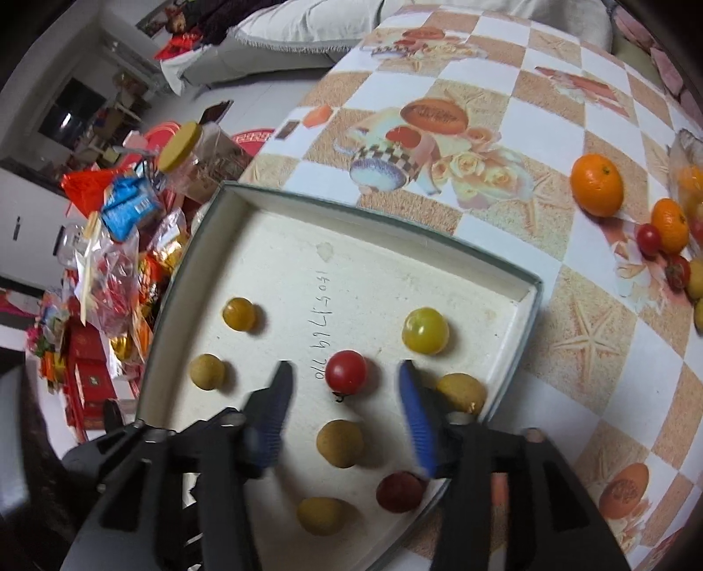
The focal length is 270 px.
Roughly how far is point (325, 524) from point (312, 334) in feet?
0.364

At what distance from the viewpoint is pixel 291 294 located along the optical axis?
6.51 inches

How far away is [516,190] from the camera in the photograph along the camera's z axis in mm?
130

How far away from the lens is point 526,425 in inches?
4.12

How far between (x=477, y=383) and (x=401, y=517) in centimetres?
9.0

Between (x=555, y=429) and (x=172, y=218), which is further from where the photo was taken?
(x=172, y=218)

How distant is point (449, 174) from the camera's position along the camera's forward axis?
0.485 feet

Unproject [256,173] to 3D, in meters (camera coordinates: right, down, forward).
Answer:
(-0.078, -0.112, 0.212)

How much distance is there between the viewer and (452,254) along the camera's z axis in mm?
116

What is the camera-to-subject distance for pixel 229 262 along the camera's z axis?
194 millimetres

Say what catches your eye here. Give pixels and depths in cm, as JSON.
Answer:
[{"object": "yellow-green tomato", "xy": [425, 330], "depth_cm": 11.5}, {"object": "shallow white box tray", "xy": [376, 219], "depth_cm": 12.5}, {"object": "checkered tablecloth", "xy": [483, 88], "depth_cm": 14.8}, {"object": "red cherry tomato", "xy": [346, 371], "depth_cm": 12.2}]

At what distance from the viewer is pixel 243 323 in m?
0.159

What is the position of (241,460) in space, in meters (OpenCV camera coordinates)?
(-0.031, 0.049, 0.067)

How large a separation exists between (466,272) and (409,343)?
4.6 centimetres

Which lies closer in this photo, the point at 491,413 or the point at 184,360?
the point at 491,413

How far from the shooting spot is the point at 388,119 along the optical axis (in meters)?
0.173

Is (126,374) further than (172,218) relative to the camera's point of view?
Yes

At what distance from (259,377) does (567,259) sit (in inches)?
7.84
